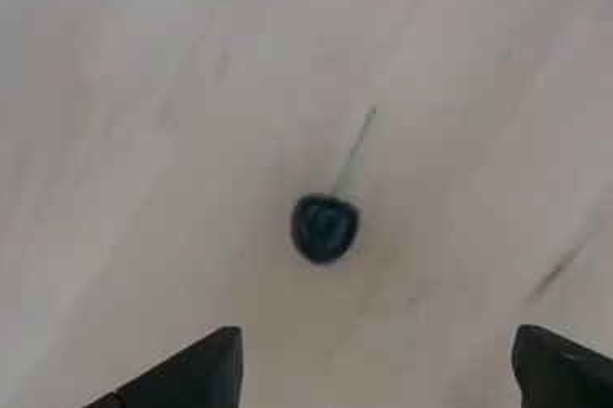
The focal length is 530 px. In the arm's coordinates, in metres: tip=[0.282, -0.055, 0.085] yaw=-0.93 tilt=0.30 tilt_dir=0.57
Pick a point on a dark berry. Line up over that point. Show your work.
Dark berry: at (326, 227)
Spot straight below the gripper: (337, 297)
Offset right in the picture ≈ -0.004 m
Offset up in the picture ≈ 0.027 m
Picture right, in the arm's axes = (cos(yaw), sin(yaw)) = (cos(-0.93), sin(-0.93)) = (0.598, -0.802)
Picture up, in the arm's axes = (-sin(yaw), cos(yaw)) = (0.802, 0.598)
Move = offset right × picture right + offset up × picture up = -0.004 × (0.598, -0.802) + 0.027 × (0.802, 0.598) = (0.019, 0.019) m
New position = tip + move = (0.282, -0.055) + (0.019, 0.019) = (0.301, -0.036) m
Distance to move = √(0.019² + 0.019²) = 0.027 m
Already lined up (within 0.02 m)? 0.027 ≥ 0.02, so no
